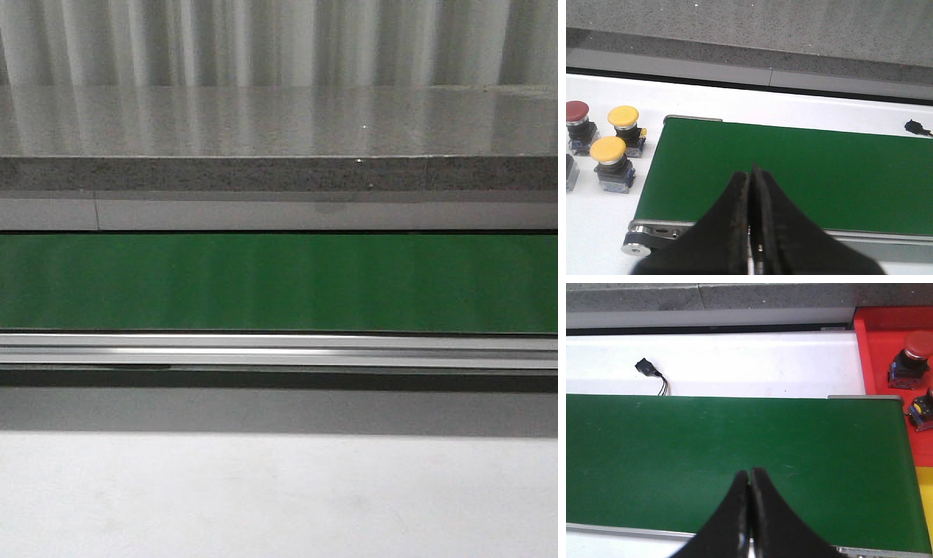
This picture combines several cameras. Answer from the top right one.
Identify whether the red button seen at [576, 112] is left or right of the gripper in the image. left
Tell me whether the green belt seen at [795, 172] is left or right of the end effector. right
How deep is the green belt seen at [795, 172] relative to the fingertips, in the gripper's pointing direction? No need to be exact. approx. 21 cm
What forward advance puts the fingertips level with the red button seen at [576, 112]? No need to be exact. approx. 26 cm
